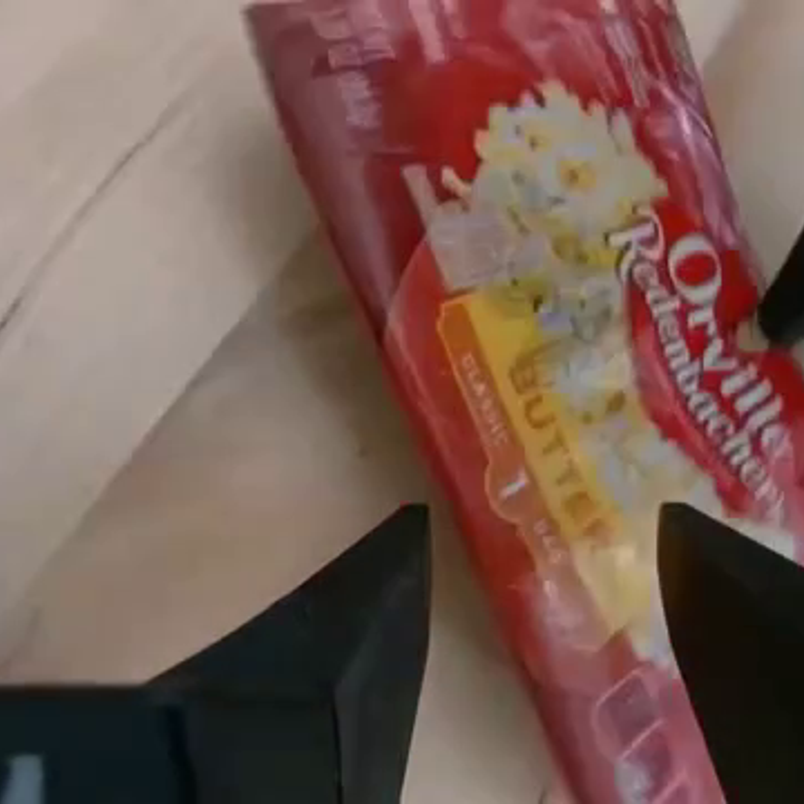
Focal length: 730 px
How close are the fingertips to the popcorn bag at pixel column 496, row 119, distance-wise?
roughly 2.8 inches
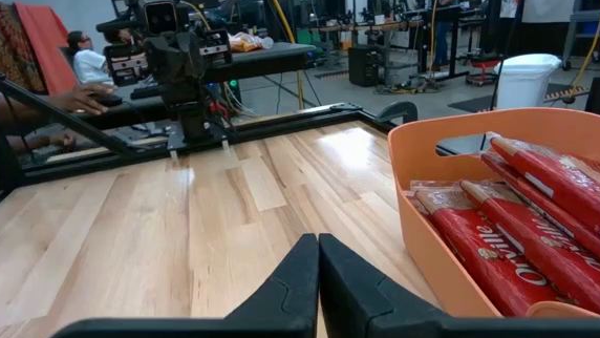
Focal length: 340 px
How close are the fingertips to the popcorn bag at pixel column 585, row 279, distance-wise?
roughly 6.8 inches
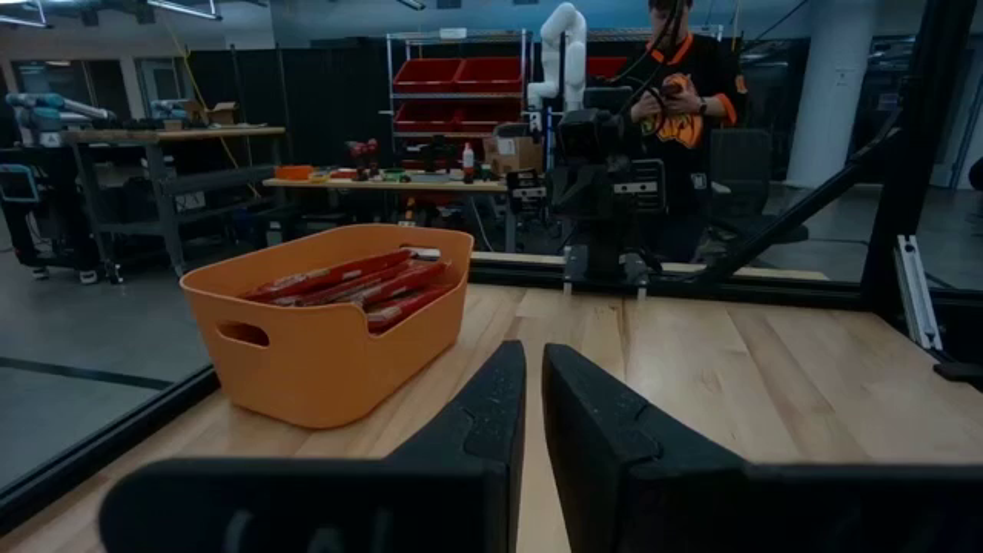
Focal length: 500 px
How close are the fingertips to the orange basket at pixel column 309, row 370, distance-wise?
roughly 13.0 inches
